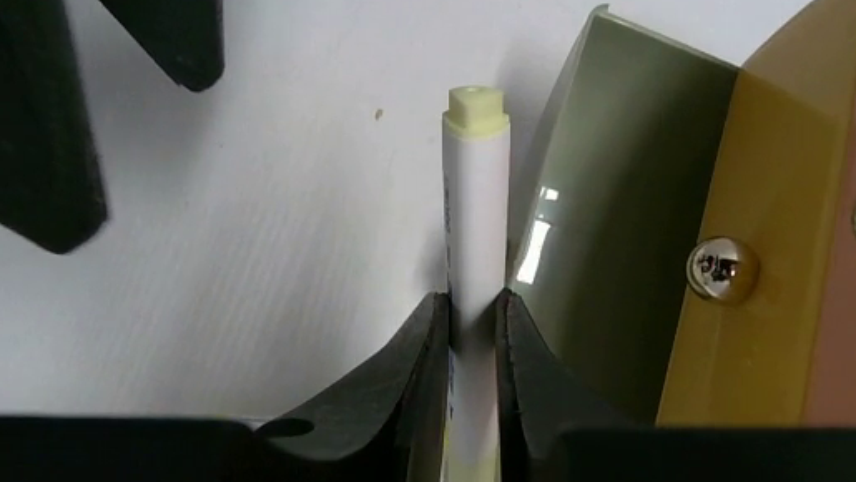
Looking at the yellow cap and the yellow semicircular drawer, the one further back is the yellow semicircular drawer.
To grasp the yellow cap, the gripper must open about 1 centimeter.
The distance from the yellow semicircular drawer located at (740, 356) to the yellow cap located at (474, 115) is 12 centimeters.
